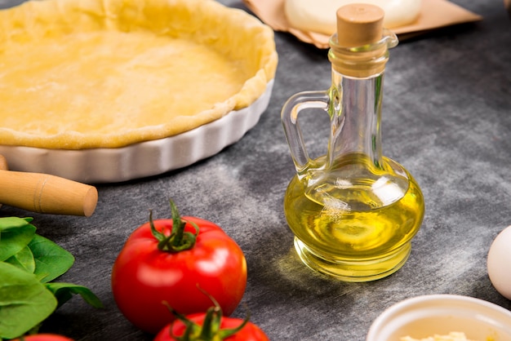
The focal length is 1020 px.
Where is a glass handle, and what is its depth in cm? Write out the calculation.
Location: (294, 125)
Opposite edges: (298, 173), (306, 91)
Span in pixels = √((306 − 298)² + (173 − 91)²) = 82 px
Real span ≈ 5.0 cm
Depth = focal length × real span / span in pixels = 1020 × 5.0 / 82 = 62.2 cm
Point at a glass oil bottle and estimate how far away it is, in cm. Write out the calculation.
Location: (353, 173)
Opposite edges: (353, 4), (353, 281)
Span in pixels = 281 − 4 = 277 px
Real span ≈ 16.8 cm
Depth = focal length × real span / span in pixels = 1020 × 16.8 / 277 = 61.9 cm
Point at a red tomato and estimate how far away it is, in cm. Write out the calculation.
Location: (177, 273)
Opposite edges: (112, 288), (244, 257)
Span in pixels = √((244 − 112)² + (288 − 257)²) = 136 px
Real span ≈ 7.6 cm
Depth = focal length × real span / span in pixels = 1020 × 7.6 / 136 = 57.0 cm
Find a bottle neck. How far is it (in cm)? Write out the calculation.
Location: (356, 119)
Opposite edges: (353, 161), (357, 78)
Span in pixels = √((357 − 353)² + (161 − 78)²) = 83 px
Real span ≈ 5.0 cm
Depth = focal length × real span / span in pixels = 1020 × 5.0 / 83 = 61.4 cm
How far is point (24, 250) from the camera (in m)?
0.616
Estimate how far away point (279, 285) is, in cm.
64.1
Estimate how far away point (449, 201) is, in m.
0.720
